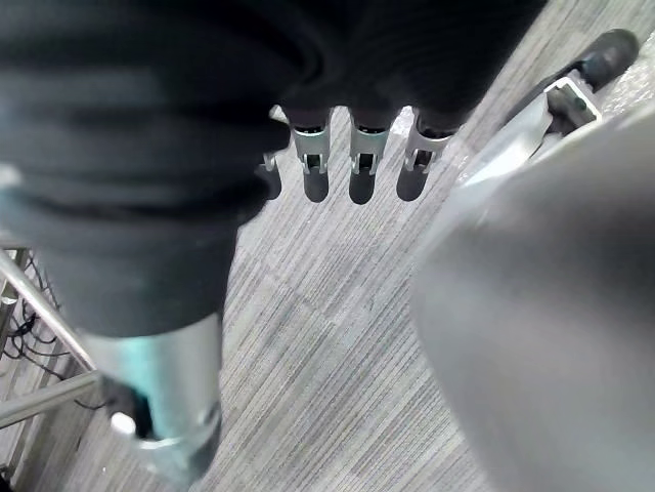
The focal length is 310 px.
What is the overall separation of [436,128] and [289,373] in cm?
65.3

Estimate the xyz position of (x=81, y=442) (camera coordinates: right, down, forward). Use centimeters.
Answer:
(-69.3, 53.9, 90.4)

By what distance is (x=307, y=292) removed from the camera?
0.654 m

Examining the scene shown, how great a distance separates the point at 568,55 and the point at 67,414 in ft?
4.744

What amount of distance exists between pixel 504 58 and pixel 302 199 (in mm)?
585

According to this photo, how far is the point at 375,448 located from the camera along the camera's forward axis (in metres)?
0.624

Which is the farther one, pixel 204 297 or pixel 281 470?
pixel 281 470

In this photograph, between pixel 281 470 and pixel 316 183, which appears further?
pixel 281 470

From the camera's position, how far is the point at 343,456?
64.7 cm

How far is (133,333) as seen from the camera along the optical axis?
0.217 ft

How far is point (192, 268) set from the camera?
0.206 ft

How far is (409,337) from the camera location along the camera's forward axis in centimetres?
58.1

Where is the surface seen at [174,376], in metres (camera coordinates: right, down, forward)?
(-0.033, 0.027, 0.071)

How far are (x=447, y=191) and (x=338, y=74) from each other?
534 mm

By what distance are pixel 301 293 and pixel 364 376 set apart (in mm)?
209

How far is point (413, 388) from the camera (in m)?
0.584

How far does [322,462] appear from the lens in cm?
66.2

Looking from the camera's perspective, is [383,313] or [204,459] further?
[383,313]

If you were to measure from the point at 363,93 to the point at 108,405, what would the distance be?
98 millimetres

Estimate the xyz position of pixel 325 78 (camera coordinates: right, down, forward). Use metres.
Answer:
(0.002, -0.040, 0.069)

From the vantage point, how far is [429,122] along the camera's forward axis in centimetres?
9.8

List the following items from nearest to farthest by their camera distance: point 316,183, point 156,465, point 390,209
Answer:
1. point 156,465
2. point 316,183
3. point 390,209

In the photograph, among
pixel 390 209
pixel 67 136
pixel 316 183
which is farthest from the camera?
pixel 390 209
